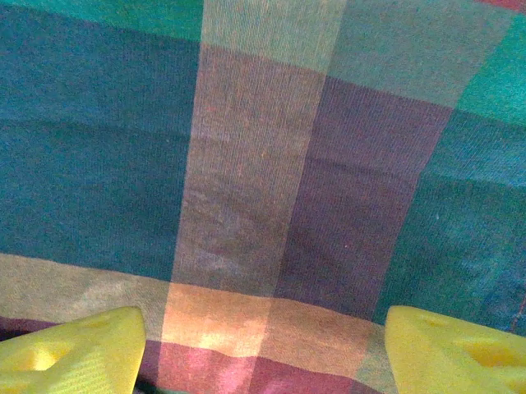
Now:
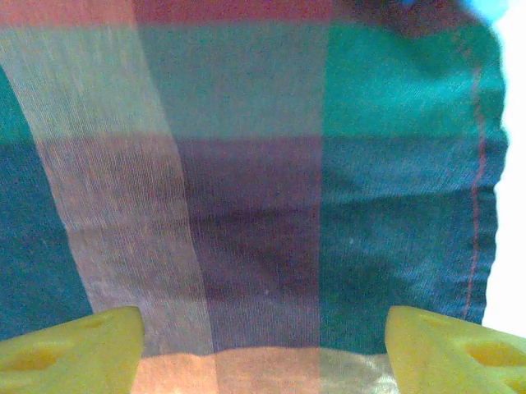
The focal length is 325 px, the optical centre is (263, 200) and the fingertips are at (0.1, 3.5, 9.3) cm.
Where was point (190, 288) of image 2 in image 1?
[276, 224]
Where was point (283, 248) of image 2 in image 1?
[374, 209]
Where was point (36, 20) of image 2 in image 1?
out of view
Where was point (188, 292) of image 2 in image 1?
[273, 228]
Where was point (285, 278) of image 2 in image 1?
[365, 240]
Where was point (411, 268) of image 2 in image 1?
[479, 261]
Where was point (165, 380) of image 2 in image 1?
[217, 314]
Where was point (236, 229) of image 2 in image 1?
[341, 177]
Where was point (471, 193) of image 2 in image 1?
out of view
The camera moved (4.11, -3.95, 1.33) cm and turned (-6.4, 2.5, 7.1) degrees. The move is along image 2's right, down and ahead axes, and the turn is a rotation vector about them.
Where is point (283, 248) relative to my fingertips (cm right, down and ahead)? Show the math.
Match in image 1: (374, 209)
Lens distortion: small
Corrected for the turn = (374, 209) rotated by (6.4, -2.5, -7.1) degrees = (357, 160)
Parallax in y = 160 - 248 = -88 px
Pixels from centre = 160 - 200 = -40 px
Depth = (focal length * move down - pixels from centre * move ahead) / parallax = (325 * (-3.95) - (-40) * 1.33) / (-88) = (-1283.75 - (-53.2)) / (-88) = -1230.55 / (-88) = 14.0 cm
Right of the camera = (x - centre x) * depth / focal length = (283 - 263) * 14.0 / 325 = 0.9 cm
Down from the camera = (y - centre y) * depth / focal length = (248 - 200) * 14.0 / 325 = 2.1 cm
From the fingertips = (right, down, depth) - fingertips = (0.9, 2.1, 14.0) - (0.1, 3.5, 9.3) = (0.8, -1.4, 4.7) cm
Would the fingertips close on that exact spot? no
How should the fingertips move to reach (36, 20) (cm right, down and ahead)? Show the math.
Match in image 1: out of view, so can't triangulate
Depth ≈ 10.3 cm
Right of the camera = (x - centre x) * depth / focal length = (36 - 263) * 10.3 / 325 = -7.2 cm
Down from the camera = (y - centre y) * depth / focal length = (20 - 200) * 10.3 / 325 = -5.7 cm
From the fingertips = (right, down, depth) - fingertips = (-7.2, -5.7, 10.3) - (0.1, 3.5, 9.3) = (-7.3, -9.2, 1.0) cm
Would the fingertips close on that exact spot? no
